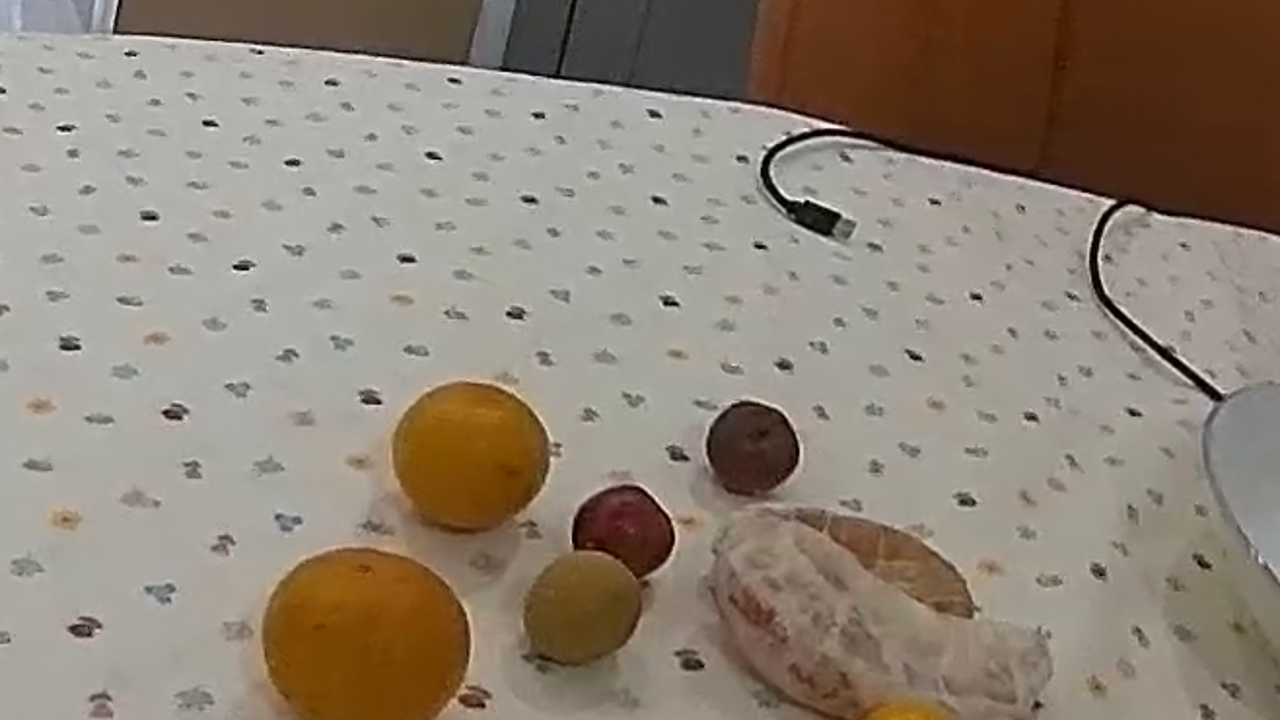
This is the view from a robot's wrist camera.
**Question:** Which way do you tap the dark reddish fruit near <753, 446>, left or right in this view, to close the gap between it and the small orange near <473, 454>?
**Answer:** left

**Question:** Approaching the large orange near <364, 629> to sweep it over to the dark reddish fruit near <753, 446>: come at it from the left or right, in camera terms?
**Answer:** left

